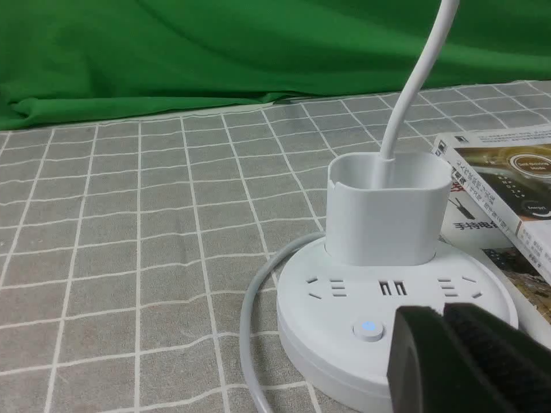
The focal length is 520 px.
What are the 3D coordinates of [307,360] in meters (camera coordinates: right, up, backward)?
(0.017, -0.083, -0.279)

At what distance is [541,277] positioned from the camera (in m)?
0.354

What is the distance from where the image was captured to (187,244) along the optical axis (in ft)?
1.283

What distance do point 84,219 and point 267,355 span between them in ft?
0.687

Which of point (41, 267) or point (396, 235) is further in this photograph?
point (41, 267)

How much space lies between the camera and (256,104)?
2.063 ft

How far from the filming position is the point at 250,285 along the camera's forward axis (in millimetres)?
345

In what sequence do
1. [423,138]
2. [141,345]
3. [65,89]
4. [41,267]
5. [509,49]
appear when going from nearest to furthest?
[141,345] → [41,267] → [423,138] → [65,89] → [509,49]

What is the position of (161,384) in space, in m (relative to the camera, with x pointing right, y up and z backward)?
(-0.063, -0.099, -0.283)

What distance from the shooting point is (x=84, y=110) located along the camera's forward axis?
0.592m

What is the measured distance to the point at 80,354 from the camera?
0.301m

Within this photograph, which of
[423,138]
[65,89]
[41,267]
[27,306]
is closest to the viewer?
[27,306]

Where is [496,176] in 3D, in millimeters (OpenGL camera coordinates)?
(163, 22, -398)

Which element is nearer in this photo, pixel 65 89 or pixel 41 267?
pixel 41 267

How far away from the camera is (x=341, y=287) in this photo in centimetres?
30.7

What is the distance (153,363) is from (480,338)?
0.231 meters

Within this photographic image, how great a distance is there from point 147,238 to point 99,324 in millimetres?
92

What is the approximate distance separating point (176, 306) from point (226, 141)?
0.250m

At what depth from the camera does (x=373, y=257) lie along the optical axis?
320 mm

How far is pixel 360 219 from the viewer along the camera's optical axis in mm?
306

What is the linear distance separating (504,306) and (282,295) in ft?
0.404

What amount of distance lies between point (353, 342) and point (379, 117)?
364 millimetres

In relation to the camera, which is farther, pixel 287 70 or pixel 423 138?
pixel 287 70
